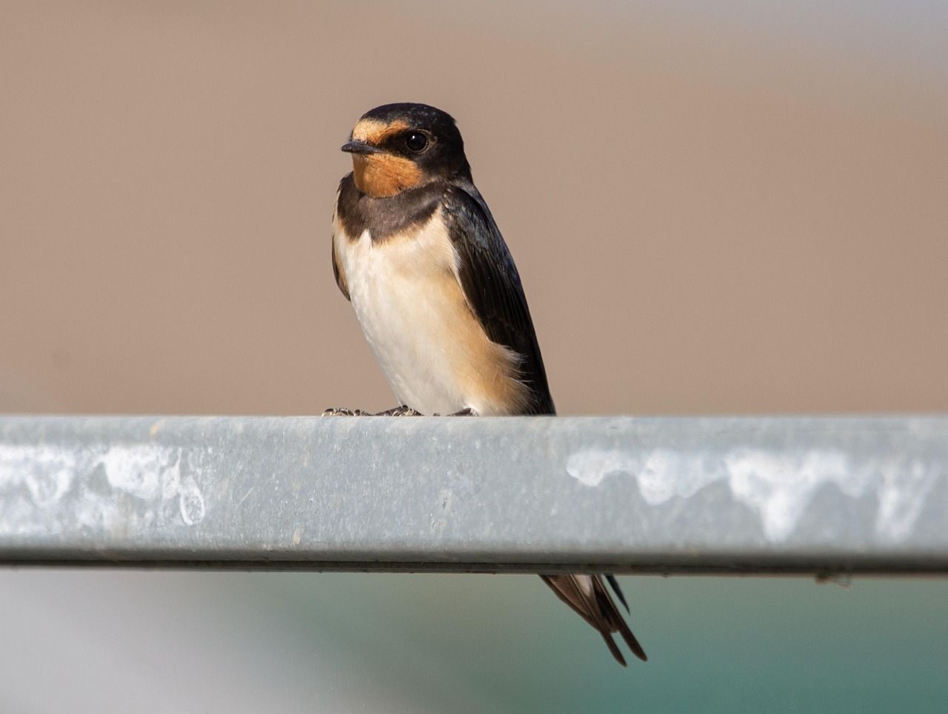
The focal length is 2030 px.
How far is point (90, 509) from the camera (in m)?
0.311
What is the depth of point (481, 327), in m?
0.523
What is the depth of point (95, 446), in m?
0.312
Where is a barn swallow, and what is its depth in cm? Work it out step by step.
Position in the image: (444, 297)
Endpoints: (364, 115), (618, 661)
Span in pixels = √((618 - 364)² + (661 - 115)²) = 602 px
Real span ≈ 15.5 cm
Distance = focal length × real span / span in pixels = 2030 × 15.5 / 602 = 52.3 cm
